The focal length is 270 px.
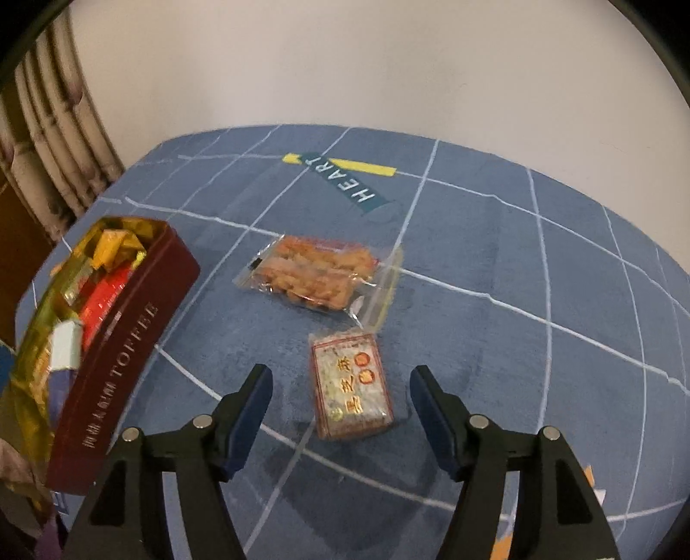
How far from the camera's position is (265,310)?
6.65 inches

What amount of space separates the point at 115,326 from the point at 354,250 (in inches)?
6.39

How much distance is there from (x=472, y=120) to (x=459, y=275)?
23.3 cm

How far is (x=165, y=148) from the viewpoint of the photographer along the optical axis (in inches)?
17.10

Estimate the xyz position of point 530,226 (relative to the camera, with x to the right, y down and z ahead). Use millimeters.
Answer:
(174, -65, 190)

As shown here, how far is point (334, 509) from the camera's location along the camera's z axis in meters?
0.10

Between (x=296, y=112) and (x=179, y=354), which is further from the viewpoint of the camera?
(x=296, y=112)

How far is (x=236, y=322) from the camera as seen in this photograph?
6.52 inches

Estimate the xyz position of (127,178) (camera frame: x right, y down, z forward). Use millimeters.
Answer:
(-459, -256, 389)

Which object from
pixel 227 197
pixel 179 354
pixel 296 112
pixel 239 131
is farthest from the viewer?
pixel 239 131

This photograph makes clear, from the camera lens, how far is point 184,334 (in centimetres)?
16.4

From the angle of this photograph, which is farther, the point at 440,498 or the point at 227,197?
the point at 227,197

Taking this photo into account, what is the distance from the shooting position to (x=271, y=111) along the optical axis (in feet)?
1.17

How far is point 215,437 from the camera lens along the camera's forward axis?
0.07 m

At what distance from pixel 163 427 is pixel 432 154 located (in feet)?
1.19

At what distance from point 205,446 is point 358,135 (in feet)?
1.20

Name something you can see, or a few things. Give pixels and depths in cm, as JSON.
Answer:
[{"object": "small red-bordered packet", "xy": [352, 385], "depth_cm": 11.4}, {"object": "tin", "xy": [125, 357], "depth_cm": 13.4}]

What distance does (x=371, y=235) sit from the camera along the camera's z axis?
0.648 feet
